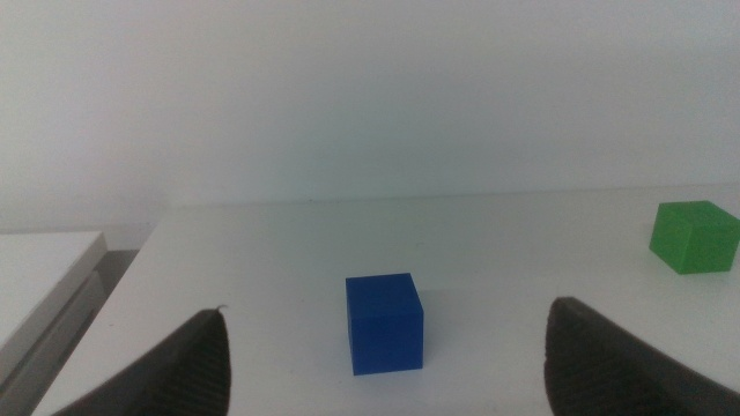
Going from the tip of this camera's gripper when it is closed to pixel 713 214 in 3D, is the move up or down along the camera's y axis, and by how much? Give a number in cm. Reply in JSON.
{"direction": "up", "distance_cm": 2.5}

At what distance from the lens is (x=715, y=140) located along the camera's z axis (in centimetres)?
63.1

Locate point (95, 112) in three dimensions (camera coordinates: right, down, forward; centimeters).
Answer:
(-31.2, -10.9, 58.5)

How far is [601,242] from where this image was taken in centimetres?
53.5

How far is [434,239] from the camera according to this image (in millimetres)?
550

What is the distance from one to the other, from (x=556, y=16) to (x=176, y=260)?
47.1 centimetres

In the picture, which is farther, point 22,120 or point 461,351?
point 22,120

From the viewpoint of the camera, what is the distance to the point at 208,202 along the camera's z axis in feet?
2.10

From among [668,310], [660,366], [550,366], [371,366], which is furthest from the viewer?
[668,310]

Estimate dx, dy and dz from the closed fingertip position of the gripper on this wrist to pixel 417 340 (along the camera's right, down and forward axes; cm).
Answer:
(2.6, 6.2, 24.6)

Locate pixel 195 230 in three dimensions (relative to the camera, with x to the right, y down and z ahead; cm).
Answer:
(-20.0, 2.2, 58.4)

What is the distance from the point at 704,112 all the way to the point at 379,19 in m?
0.40

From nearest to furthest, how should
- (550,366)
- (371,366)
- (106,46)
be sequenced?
(550,366) < (371,366) < (106,46)

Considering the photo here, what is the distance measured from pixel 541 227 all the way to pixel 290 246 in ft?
0.88

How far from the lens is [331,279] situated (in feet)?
1.60

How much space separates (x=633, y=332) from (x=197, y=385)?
1.287 feet

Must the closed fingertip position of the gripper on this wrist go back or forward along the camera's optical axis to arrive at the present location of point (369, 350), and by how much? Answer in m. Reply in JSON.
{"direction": "forward", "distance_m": 0.246}

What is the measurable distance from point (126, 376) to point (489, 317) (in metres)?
0.37

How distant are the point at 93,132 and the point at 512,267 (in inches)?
18.96

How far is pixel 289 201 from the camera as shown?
0.64 metres

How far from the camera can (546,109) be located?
0.60m

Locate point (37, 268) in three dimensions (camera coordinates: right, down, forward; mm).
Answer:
(-333, 57, 517)

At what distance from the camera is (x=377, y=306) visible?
360mm

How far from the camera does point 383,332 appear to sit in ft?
1.18

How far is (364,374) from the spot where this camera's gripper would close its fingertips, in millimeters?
273

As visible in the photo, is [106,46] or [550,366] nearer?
[550,366]

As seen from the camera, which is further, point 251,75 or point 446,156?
point 446,156
